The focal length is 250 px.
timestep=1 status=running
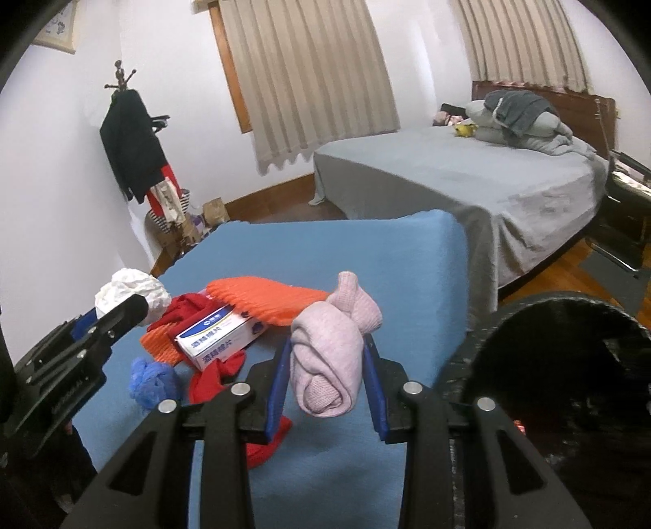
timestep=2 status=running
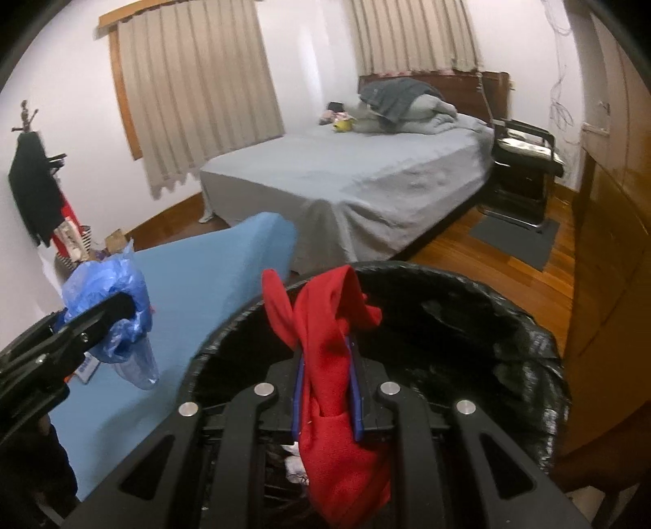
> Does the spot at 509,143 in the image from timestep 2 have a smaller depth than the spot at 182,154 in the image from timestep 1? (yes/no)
Yes
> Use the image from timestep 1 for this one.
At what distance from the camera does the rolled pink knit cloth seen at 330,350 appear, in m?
0.094 meters
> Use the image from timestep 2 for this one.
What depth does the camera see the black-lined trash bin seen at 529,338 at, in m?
0.160 meters
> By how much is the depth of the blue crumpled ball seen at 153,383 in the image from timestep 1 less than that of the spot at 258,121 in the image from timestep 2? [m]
2.076 meters
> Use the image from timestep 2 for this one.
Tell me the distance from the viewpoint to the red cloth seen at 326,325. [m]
0.103 meters
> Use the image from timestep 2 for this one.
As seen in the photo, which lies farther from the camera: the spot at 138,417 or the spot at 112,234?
The spot at 112,234
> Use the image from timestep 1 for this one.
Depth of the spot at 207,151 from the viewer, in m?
2.013 meters
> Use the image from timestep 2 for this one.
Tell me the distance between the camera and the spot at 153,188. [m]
1.940 meters
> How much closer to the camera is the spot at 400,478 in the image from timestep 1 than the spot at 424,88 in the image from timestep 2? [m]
1.095 meters
